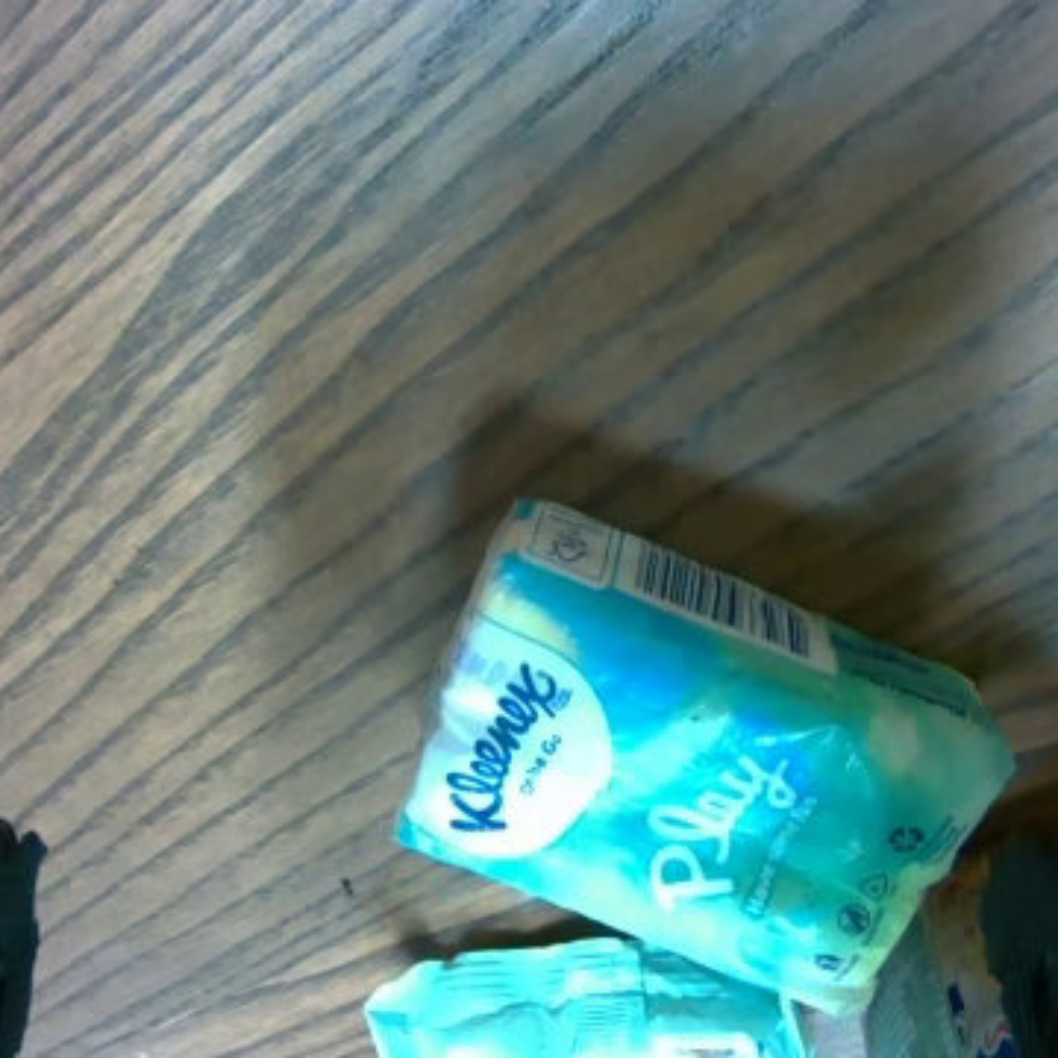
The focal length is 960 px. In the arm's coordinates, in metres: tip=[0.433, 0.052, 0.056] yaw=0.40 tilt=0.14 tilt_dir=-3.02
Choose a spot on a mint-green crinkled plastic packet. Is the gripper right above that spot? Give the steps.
Mint-green crinkled plastic packet: at (706, 768)
Spot straight below the gripper: (567, 690)
Gap right in the picture ≈ 0.019 m
Gap up in the picture ≈ -0.010 m
Picture right, in the arm's axes = (cos(yaw), sin(yaw)) = (cos(0.40), sin(0.40)) = (0.921, 0.389)
Picture up, in the arm's axes = (-sin(yaw), cos(yaw)) = (-0.389, 0.921)
Move = gap right * picture right + gap up * picture up = 0.019 * (0.921, 0.389) + (-0.010) * (-0.389, 0.921) = (0.021, -0.002) m
New position = tip + move = (0.433, 0.052) + (0.021, -0.002) = (0.454, 0.050) m
Distance to move = sqrt(0.021^2 + (-0.002)^2) = 0.021 m
Lined up (within 0.02 m)? 0.021 >= 0.02, so no
